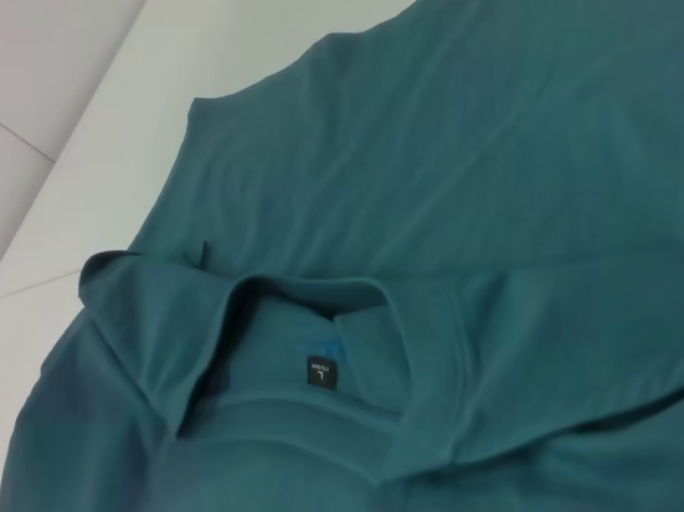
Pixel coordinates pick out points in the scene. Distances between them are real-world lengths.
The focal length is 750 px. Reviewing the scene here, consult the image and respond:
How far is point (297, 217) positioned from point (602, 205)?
211 mm

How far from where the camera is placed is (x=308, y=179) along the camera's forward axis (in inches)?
19.37

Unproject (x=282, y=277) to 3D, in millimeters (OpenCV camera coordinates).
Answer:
(-32, 11, 405)

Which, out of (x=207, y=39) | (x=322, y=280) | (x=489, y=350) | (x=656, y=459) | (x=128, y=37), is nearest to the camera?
(x=656, y=459)

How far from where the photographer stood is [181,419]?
1.382 ft

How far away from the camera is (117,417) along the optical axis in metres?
0.475

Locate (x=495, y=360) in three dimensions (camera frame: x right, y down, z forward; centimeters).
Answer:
(6.2, 4.2, 30.3)

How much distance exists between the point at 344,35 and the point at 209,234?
7.32 inches

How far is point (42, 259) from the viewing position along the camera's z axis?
758 mm

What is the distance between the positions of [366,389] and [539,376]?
0.088 m

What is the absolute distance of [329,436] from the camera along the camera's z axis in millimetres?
342

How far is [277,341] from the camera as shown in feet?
1.332

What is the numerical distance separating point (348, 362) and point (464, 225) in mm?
88

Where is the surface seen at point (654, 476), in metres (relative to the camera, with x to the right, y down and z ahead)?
(0.098, 0.069, 0.235)

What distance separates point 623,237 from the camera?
0.977 ft

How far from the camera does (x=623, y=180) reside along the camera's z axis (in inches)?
12.38

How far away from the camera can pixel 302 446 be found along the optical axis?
1.153 ft

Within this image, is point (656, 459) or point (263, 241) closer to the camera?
point (656, 459)

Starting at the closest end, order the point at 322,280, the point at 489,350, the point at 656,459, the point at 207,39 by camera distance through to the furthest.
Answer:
the point at 656,459 < the point at 489,350 < the point at 322,280 < the point at 207,39

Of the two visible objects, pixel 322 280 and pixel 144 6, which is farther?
pixel 144 6

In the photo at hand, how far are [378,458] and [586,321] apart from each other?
0.338 ft

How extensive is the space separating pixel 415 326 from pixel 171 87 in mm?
532

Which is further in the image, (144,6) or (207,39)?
(144,6)
